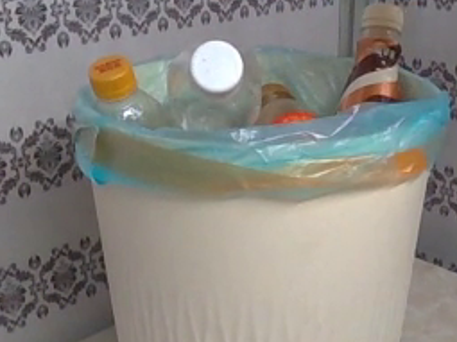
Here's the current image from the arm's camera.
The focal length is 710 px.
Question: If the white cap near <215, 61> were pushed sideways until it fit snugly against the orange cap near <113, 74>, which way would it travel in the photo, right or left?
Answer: left

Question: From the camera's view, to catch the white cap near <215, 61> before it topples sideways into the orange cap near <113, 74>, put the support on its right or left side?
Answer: left

